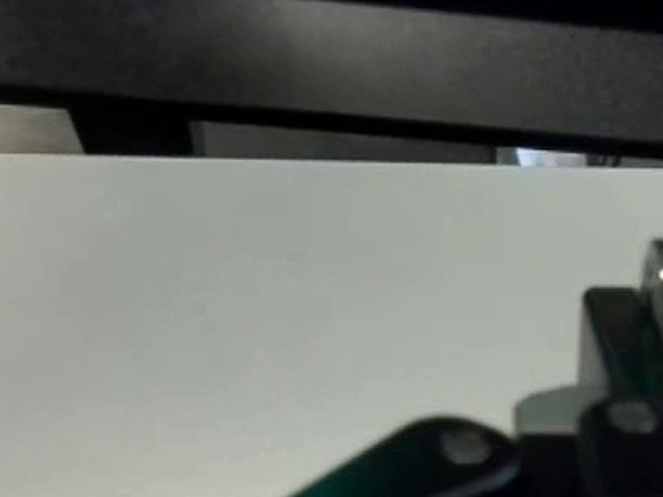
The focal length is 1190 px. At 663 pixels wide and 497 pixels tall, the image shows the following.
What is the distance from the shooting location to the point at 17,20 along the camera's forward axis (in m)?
0.361

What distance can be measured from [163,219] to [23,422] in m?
0.060

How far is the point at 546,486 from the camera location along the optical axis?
4.85 inches

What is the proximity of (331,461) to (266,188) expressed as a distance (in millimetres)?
72

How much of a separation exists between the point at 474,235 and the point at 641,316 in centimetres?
15.6

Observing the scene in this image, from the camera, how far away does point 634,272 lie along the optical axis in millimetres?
310

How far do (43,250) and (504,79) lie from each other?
149 mm

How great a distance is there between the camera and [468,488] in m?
0.114

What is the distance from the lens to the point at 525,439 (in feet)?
0.437

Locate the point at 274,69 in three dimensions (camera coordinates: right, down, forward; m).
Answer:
(-0.017, -0.054, 0.363)

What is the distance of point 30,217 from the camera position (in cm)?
30.5

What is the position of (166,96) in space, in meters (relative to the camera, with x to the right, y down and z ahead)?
(-0.048, -0.045, 0.358)

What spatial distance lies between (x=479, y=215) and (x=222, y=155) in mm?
105

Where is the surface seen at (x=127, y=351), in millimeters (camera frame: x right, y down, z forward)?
(-49, 25, 298)

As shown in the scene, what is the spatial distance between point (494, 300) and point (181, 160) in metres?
0.088

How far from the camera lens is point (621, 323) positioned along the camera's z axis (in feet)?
0.504

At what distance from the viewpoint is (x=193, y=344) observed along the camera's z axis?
29.9 cm

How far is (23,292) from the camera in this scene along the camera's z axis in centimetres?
30.0
